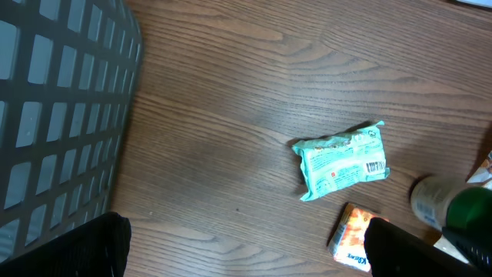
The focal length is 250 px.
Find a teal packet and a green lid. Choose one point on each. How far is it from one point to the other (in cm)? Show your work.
Teal packet: at (344, 158), depth: about 31.1 cm
Green lid: at (469, 215), depth: about 25.5 cm
Difference across the image: about 12.2 cm
Depth difference = 31.1 - 25.5 = 5.6 cm
Distance = sqrt(difference across the image^2 + depth difference^2) = sqrt(12.2^2 + 5.6^2) = 13.4 cm
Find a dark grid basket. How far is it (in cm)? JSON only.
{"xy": [72, 47], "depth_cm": 15.9}
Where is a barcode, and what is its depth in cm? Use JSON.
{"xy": [374, 166], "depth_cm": 31.7}
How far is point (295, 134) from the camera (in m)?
0.333
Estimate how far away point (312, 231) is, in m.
0.348
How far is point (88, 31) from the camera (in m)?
0.172
